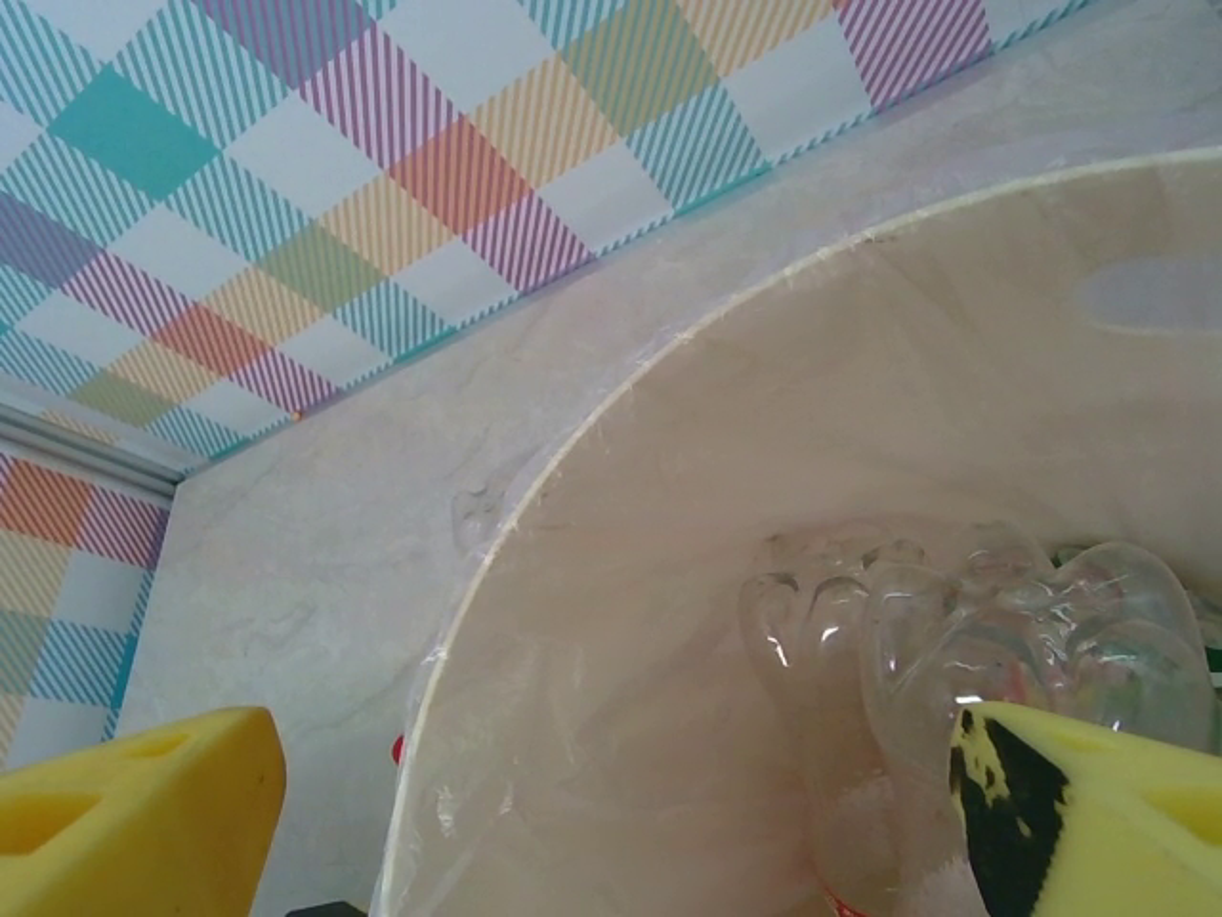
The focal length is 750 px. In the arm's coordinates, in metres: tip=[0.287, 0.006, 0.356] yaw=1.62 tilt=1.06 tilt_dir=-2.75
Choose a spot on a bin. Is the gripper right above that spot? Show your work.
Bin: pixel (1003, 354)
Where the gripper would land: (990, 842)
Offset right in the image ≈ 0.057 m
Offset up in the image ≈ 0.098 m
Image right, in the arm's axes = (cos(yaw), sin(yaw)) = (cos(1.62), sin(1.62)) = (-0.049, 0.999)
Image up, in the arm's axes = (-sin(yaw), cos(yaw)) = (-0.999, -0.049)
Move = offset right × image right + offset up × image up = 0.057 × (-0.049, 0.999) + 0.098 × (-0.999, -0.049) = (-0.101, 0.052) m
New position = tip + move = (0.287, 0.006) + (-0.101, 0.052) = (0.186, 0.058) m
Distance to move = √((-0.101)² + 0.052²) = 0.114 m
Lined up (within 0.02 m)? 0.114 ≥ 0.02, so no
